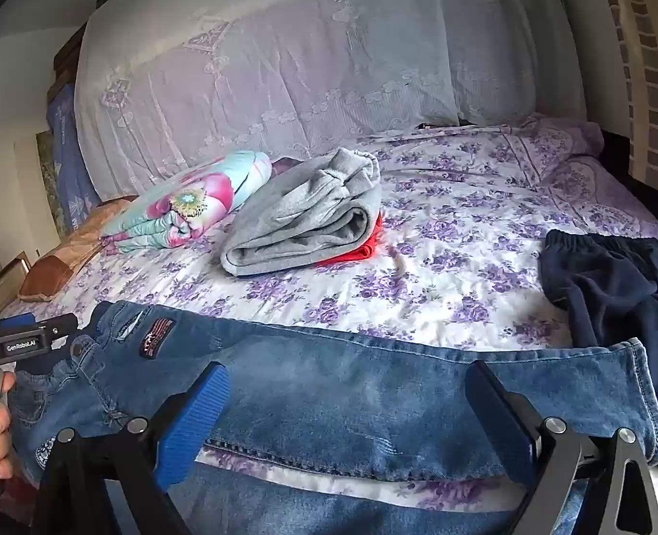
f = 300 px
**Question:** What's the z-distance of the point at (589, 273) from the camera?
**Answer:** 25.9 cm or so.

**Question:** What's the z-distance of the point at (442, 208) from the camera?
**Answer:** 54.5 cm or so.

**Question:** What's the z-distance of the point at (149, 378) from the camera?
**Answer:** 25.3 cm or so.

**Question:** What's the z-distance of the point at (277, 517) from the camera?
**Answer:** 13.2 cm or so.

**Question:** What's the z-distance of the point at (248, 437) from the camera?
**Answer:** 19.7 cm or so.

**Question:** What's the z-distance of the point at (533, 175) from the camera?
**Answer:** 58.5 cm or so.

